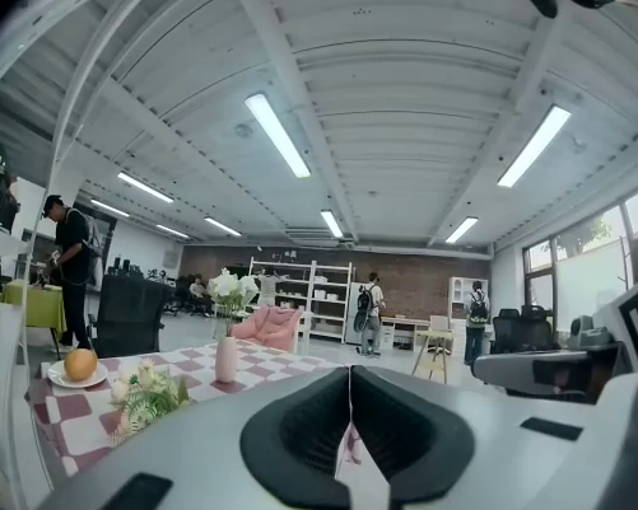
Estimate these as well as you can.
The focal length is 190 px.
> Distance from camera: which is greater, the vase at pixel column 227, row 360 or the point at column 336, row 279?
point at column 336, row 279
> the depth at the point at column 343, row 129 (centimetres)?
201
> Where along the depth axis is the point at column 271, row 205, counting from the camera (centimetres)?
421
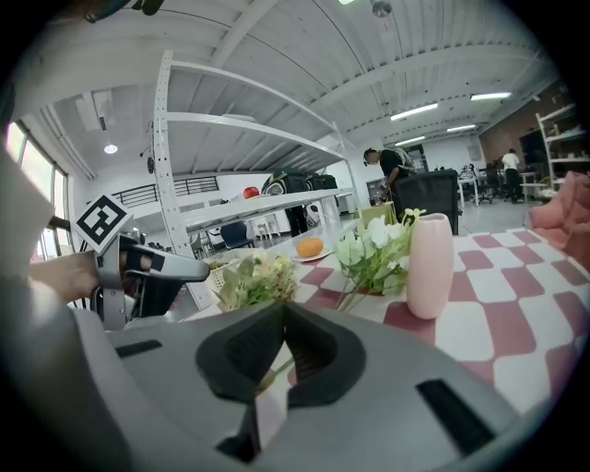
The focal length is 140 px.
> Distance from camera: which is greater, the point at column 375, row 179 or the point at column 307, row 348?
point at column 375, row 179
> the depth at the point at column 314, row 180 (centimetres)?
129
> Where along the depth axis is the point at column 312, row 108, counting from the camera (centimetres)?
210
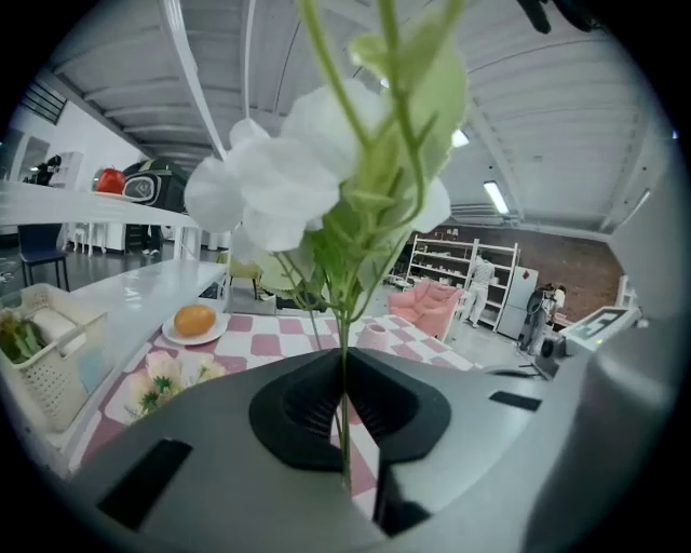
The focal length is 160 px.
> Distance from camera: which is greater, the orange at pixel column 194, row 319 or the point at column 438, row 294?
point at column 438, row 294
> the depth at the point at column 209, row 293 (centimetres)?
164
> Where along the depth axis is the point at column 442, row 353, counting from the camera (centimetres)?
41
